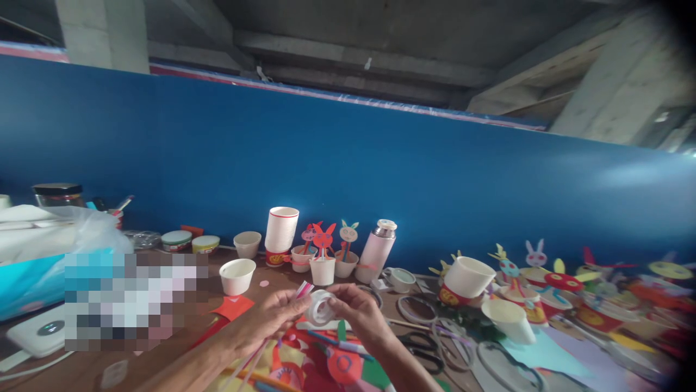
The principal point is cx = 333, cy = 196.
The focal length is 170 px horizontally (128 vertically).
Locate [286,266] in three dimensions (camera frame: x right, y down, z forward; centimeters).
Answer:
(-13.7, 27.2, 49.5)

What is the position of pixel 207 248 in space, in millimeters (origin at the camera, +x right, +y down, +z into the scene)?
(-357, 198, 483)

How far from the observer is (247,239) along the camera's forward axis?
46.9cm

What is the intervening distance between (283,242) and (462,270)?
0.448 meters

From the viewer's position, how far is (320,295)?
27.3cm

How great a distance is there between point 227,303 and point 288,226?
0.234 meters

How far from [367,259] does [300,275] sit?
194 mm

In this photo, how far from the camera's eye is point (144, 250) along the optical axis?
47.1 cm

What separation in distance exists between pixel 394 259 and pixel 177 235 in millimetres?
672

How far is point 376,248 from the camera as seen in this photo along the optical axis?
1.441 ft

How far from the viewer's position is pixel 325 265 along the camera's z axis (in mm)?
429

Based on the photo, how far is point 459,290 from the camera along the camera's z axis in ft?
1.328

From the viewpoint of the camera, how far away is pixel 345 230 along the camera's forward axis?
0.489 metres

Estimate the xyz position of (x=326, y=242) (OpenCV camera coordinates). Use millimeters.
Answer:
(-19, 171, 468)

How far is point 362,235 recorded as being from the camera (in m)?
0.571

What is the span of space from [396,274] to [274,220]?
15.42 inches

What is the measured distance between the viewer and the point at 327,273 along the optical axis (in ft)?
1.412
